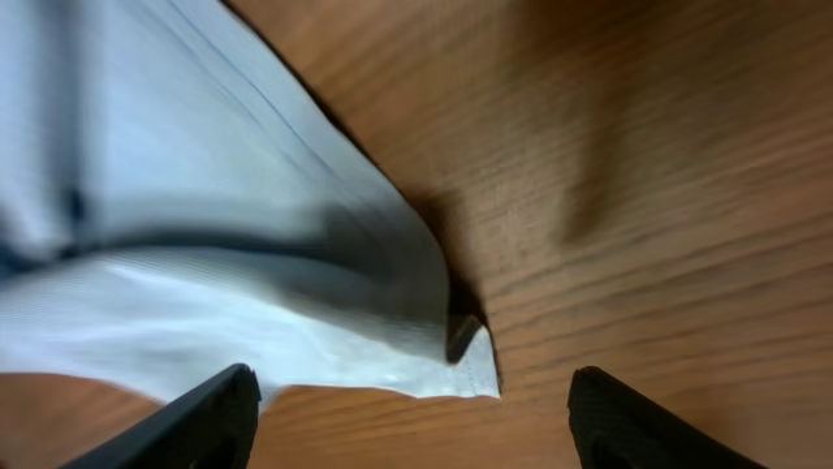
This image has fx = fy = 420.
> how far do the fingers have to go forward to get to the cloth at (218, 245)
Give it in millimetres. No need to be exact. Leave out the unit.
47
> Need to align with the cloth at (218, 245): what's my horizontal and vertical correction (millimetres)? No need to be exact. Leave out the unit. Count right and down as positive.
[-62, -12]
